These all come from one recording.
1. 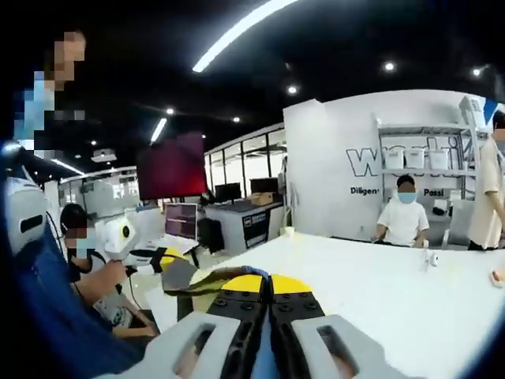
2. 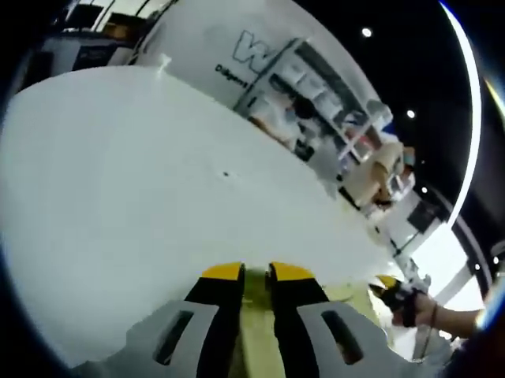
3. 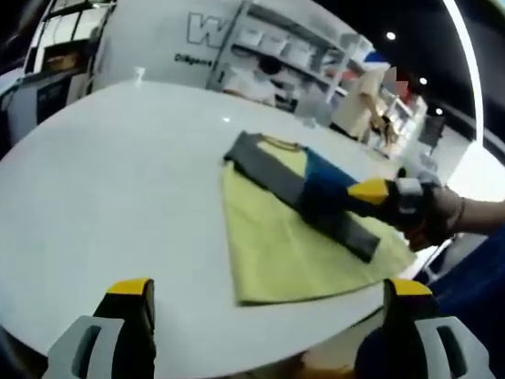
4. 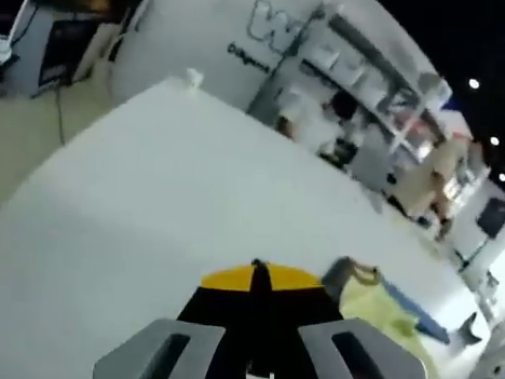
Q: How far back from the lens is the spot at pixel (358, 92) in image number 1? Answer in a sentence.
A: Seen from the camera, the spot at pixel (358, 92) in image number 1 lies at a depth of 201 centimetres.
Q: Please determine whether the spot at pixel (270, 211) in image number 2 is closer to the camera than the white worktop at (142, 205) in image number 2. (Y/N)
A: N
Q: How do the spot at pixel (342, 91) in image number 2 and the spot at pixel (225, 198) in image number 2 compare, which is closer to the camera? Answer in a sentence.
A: Looking at the spot at pixel (342, 91) in image number 2 and the spot at pixel (225, 198) in image number 2, the camera sits closer to the spot at pixel (225, 198) in image number 2.
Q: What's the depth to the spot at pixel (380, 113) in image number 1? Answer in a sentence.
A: The z-distance from the camera to the spot at pixel (380, 113) in image number 1 is 195 centimetres.
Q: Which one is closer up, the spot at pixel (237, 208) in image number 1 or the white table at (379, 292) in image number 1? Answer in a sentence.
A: Comparing the spot at pixel (237, 208) in image number 1 with the white table at (379, 292) in image number 1, the nearer to the camera is the white table at (379, 292) in image number 1.
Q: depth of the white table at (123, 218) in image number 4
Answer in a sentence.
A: Relative to the camera, the white table at (123, 218) in image number 4 sits at a depth of 27 centimetres.
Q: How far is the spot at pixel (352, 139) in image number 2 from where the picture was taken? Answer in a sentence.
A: The spot at pixel (352, 139) in image number 2 appears at a camera distance of 214 centimetres.
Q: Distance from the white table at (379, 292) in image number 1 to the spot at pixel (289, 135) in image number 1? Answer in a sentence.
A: A string stretched from the spot at pixel (289, 135) in image number 1 to the white table at (379, 292) in image number 1 would measure 294 centimetres.
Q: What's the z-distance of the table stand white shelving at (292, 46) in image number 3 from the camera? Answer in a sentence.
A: The camera depth at the table stand white shelving at (292, 46) in image number 3 is 191 centimetres.
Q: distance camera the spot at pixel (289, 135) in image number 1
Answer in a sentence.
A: The depth of the spot at pixel (289, 135) in image number 1 is 298 centimetres.
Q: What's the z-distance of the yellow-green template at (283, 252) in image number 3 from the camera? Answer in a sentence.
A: The distance from the camera to the yellow-green template at (283, 252) in image number 3 is 21 centimetres.
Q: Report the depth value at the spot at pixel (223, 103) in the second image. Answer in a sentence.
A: Measured from the camera, the spot at pixel (223, 103) in the second image is 219 centimetres away.
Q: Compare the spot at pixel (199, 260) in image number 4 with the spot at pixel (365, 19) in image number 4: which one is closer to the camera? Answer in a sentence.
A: Checking the spot at pixel (199, 260) in image number 4 against the spot at pixel (365, 19) in image number 4, the one with less depth is the spot at pixel (199, 260) in image number 4.
